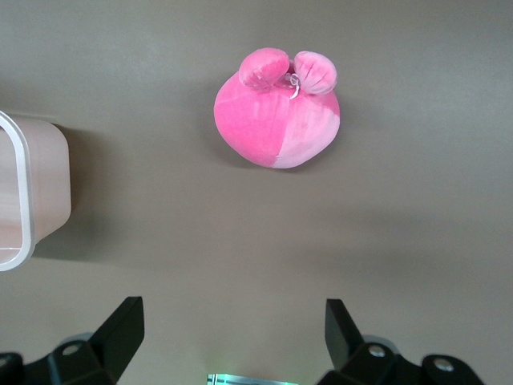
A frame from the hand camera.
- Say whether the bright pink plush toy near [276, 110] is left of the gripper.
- nope
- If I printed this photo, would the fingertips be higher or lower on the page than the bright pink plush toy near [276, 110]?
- The fingertips are lower in the photo.
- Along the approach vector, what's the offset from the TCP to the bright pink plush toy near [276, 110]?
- The gripper's remaining advance to be level with the bright pink plush toy near [276, 110] is 24.7 cm.
